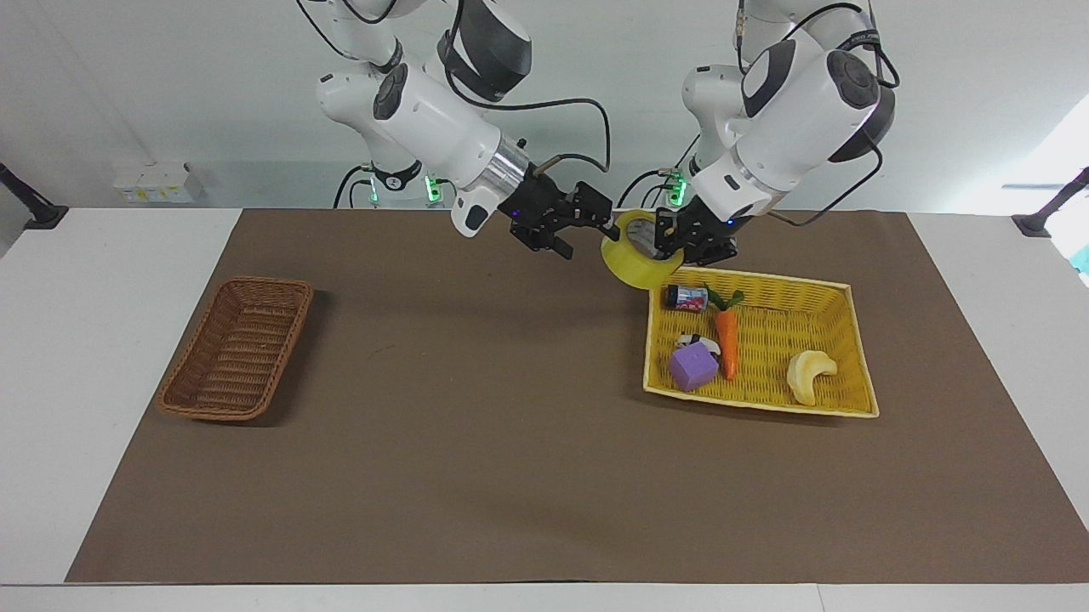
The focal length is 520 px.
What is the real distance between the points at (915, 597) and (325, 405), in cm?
99.6
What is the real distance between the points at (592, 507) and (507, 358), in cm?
31.6
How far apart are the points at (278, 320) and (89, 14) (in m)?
1.21
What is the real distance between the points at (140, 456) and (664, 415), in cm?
90.2
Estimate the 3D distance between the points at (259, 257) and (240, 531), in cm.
58.6
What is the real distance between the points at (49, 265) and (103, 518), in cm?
63.5
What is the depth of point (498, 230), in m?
1.21
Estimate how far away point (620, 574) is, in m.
0.78
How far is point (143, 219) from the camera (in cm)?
120.8
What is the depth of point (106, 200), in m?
1.99
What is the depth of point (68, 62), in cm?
155.1
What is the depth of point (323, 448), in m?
0.90
